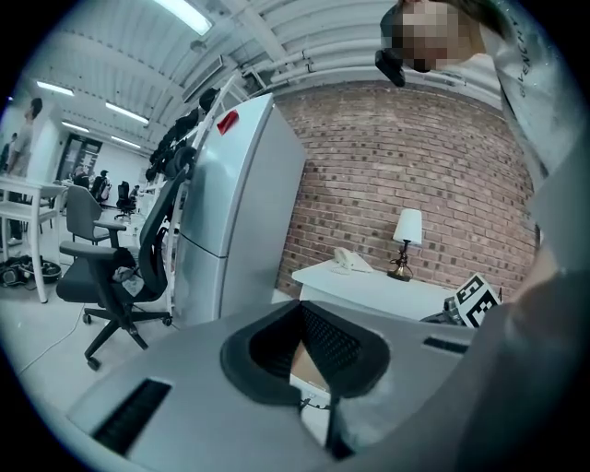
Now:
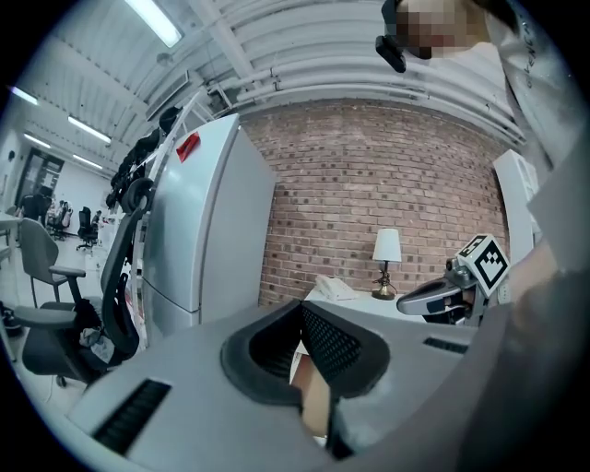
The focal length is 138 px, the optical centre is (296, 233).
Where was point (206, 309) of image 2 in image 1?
[232, 258]
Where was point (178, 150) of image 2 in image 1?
[219, 125]
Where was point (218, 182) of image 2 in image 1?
[253, 151]
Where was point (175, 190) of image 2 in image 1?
[215, 160]
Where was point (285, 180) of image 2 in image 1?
[315, 157]
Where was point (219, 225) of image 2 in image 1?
[252, 188]
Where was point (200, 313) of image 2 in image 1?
[226, 261]
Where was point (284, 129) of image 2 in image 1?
[317, 109]
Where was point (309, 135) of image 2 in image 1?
[341, 115]
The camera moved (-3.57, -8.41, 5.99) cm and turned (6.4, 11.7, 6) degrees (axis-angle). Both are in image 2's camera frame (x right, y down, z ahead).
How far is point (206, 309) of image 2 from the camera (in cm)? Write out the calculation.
Match in image 1: (232, 258)
Lens distortion: too large to triangulate
Estimated depth ≈ 45.1 cm
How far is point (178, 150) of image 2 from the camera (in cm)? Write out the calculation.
Match in image 1: (219, 125)
Lens distortion: too large to triangulate
Estimated depth ≈ 49.9 cm
